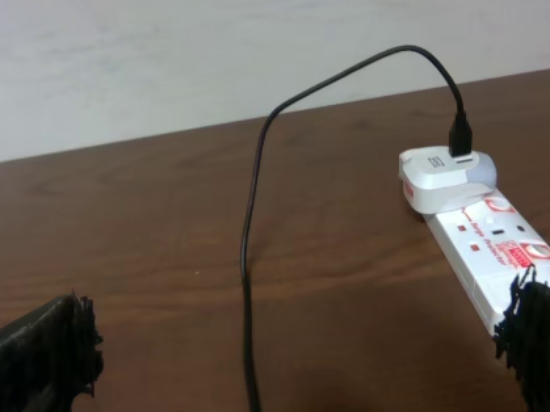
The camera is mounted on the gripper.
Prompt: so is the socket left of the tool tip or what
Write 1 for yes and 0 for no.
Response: 0

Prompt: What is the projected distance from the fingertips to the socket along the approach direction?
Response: about 18.4 cm

